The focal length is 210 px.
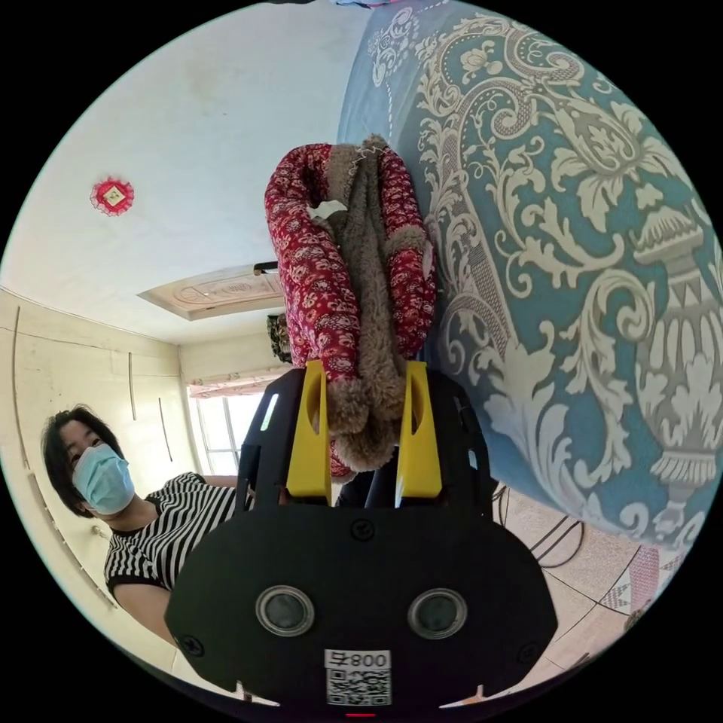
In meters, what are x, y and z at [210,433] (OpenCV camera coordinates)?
(-2.408, 1.037, 2.729)

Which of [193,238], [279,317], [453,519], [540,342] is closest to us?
[453,519]

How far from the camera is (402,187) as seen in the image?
0.513 feet

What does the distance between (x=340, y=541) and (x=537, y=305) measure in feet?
0.393

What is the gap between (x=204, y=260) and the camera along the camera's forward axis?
3.108ft

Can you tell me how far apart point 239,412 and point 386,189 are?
3.340m

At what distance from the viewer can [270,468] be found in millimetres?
63

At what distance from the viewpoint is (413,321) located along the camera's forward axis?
127 mm

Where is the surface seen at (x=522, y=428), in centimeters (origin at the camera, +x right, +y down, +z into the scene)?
(8.4, 3.3, 9.1)

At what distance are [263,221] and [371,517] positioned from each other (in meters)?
1.170

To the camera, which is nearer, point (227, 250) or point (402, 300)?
point (402, 300)

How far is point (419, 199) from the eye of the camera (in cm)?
16.2

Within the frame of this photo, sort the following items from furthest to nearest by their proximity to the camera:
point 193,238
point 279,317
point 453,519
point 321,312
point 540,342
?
point 279,317 → point 193,238 → point 321,312 → point 540,342 → point 453,519

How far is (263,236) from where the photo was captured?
912 millimetres

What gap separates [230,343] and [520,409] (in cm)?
323.6

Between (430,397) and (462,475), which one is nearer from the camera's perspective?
(462,475)

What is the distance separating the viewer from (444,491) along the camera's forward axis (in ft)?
0.195

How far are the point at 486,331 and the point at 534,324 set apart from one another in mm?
36

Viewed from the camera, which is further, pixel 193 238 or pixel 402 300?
pixel 193 238

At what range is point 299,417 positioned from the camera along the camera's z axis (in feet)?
0.263

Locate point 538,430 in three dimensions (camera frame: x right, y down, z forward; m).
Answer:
(0.086, 0.031, 0.081)

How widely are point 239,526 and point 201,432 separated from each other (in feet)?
12.346

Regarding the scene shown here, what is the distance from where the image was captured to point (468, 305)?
13.0cm
